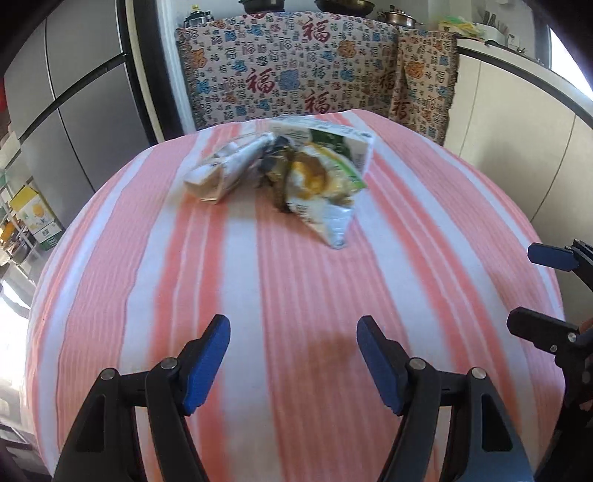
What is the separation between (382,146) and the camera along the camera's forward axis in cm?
27.4

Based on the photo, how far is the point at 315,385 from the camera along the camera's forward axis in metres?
0.106

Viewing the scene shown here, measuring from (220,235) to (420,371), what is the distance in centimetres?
16.4

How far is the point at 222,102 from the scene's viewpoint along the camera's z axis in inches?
29.60

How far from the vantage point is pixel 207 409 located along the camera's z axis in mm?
97

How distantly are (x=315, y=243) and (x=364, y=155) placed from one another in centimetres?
10.8

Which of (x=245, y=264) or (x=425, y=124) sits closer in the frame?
(x=245, y=264)

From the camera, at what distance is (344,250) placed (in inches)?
6.42

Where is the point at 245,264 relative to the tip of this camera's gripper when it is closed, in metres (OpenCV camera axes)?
(-0.033, -0.028, 0.028)

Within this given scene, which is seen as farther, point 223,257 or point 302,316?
point 223,257

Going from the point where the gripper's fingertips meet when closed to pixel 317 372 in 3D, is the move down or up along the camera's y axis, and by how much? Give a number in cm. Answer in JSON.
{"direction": "down", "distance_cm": 2.8}

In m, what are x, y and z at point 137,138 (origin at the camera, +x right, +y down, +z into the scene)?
(-0.650, -0.490, 0.697)

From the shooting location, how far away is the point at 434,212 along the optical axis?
0.188m

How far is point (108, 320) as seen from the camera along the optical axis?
0.423 feet

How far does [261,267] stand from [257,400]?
0.087 m

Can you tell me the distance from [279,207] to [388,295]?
0.111m

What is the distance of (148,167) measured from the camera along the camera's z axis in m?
0.277

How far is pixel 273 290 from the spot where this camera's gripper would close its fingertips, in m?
0.022

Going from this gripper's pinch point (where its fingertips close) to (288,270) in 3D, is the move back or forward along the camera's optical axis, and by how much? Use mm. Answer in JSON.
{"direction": "forward", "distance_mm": 24}

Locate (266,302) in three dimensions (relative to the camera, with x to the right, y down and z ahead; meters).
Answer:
(-0.016, 0.029, 0.139)

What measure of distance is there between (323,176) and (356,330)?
11.2cm

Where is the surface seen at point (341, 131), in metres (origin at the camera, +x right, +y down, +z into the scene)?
(0.050, -0.126, 0.202)

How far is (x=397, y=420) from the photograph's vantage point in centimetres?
8.8

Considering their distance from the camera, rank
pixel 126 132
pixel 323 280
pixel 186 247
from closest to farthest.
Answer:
1. pixel 323 280
2. pixel 186 247
3. pixel 126 132

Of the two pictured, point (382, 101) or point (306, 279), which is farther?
point (382, 101)

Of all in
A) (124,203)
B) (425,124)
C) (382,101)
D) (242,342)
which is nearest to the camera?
(242,342)

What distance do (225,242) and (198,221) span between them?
4.3 centimetres
